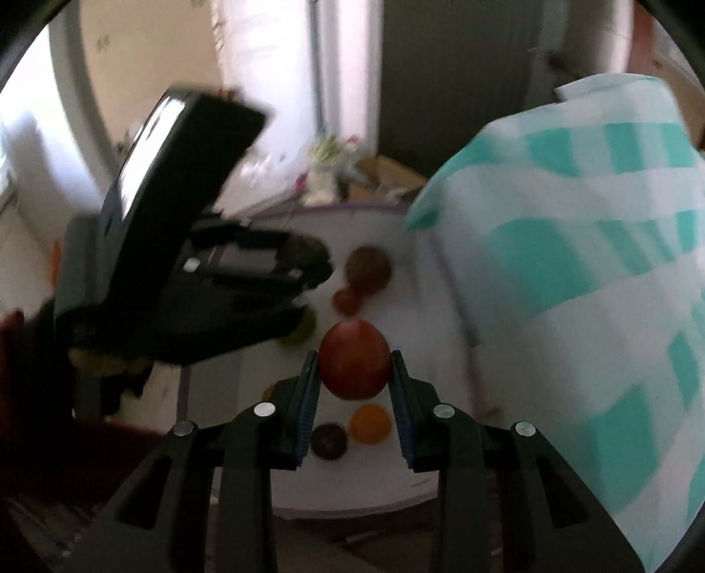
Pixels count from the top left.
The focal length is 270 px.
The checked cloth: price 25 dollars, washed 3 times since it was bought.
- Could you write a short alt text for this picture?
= A black gripper holds a shiny red ball-shaped object above a pale surface with other round items, beside a green and white checked cloth.
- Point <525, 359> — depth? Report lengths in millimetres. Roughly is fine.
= 116
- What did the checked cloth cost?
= The checked cloth cost 25 dollars.
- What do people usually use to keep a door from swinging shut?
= A doorstop
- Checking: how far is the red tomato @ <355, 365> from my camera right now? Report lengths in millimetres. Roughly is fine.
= 104
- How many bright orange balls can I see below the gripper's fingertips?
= There is one bright orange ball just below the fingertips.
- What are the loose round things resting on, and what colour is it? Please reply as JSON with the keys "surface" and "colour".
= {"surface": "a flat board or tray", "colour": "pale grey or white"}
